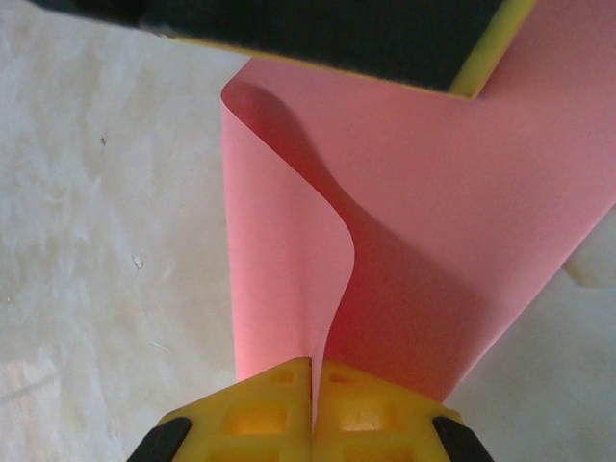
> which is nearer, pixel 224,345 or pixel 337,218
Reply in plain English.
Pixel 337,218.
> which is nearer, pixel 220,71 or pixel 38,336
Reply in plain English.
Pixel 220,71.
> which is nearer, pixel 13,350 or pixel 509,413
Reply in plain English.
Pixel 509,413.
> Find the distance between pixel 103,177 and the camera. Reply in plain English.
Roughly 15.5 cm.
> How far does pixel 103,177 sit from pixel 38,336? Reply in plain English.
Around 8.5 cm.
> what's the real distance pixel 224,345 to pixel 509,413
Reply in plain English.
About 7.8 cm apart.
